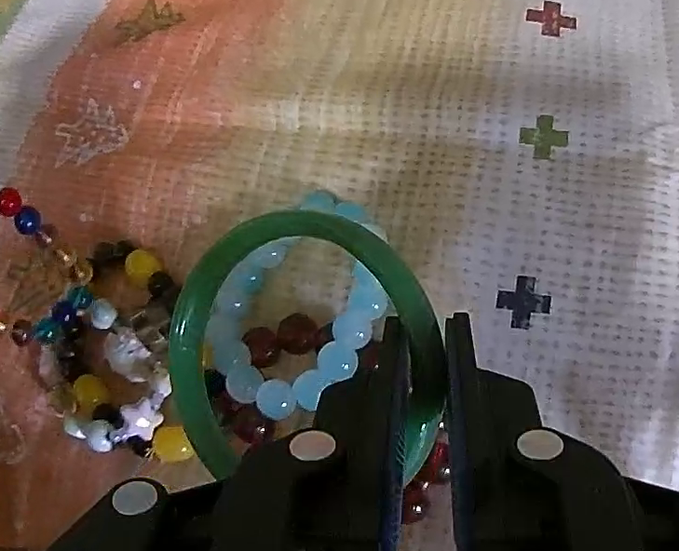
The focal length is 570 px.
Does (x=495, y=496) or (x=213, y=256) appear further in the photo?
(x=213, y=256)

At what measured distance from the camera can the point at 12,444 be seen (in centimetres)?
19.5

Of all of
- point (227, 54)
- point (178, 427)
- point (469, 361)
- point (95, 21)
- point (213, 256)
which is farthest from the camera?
point (95, 21)

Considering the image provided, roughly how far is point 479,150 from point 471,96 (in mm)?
23

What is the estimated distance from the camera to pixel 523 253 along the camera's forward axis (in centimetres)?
17.3

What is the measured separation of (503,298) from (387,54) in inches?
4.22

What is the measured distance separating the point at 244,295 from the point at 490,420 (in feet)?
0.396

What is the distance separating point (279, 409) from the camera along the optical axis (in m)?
0.163

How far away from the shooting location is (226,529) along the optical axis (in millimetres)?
68

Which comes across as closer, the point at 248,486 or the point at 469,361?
the point at 248,486

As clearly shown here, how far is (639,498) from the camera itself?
0.071m

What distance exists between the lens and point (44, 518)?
0.184m

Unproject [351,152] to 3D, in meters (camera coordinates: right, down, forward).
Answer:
(0.004, -0.044, 0.201)

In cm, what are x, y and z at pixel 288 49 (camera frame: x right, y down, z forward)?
(-2.3, -9.3, 22.5)

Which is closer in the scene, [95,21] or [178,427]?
[178,427]

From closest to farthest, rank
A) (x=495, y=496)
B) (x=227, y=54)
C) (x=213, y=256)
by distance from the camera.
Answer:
(x=495, y=496) < (x=213, y=256) < (x=227, y=54)

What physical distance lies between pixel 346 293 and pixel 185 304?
0.195ft

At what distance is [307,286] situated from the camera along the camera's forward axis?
0.189 metres

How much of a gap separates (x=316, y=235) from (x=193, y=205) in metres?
0.095

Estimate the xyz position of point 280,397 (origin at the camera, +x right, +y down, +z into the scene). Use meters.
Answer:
(-0.018, 0.036, 0.164)

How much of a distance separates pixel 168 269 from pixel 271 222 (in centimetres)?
8.5

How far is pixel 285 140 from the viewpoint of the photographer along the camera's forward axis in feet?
0.687

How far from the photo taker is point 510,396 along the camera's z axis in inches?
3.70
